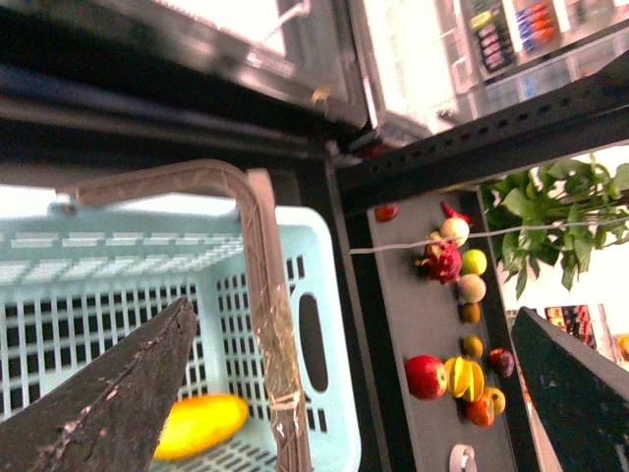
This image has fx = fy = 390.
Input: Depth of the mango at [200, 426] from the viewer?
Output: about 42.4 cm
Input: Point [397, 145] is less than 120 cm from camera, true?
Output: yes
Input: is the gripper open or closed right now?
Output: it's open
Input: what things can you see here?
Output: a pale basket, colorful fruit, green leaves, gripper fingers
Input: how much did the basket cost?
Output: can't tell its price from a photo.
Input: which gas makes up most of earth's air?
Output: nitrogen
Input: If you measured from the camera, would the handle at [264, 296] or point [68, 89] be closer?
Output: the handle at [264, 296]
